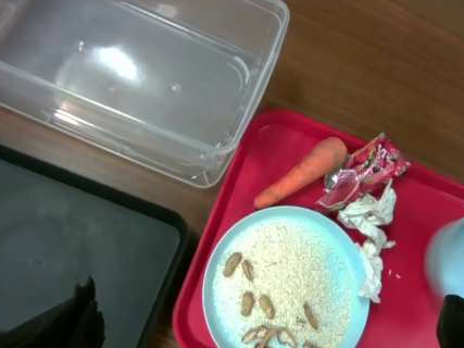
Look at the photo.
The fingertips would draw even with the orange carrot at <326, 157> after a forward move of 316 millimeters.
The arm's lateral step to align the jaws with the plate at <273, 214> is 3 millimeters right.
The sideways correction needed to align the end effector with the orange carrot at <326, 157> is 65 millimeters right.
The approach depth from the fingertips to the plate at <273, 214> is about 275 millimeters.
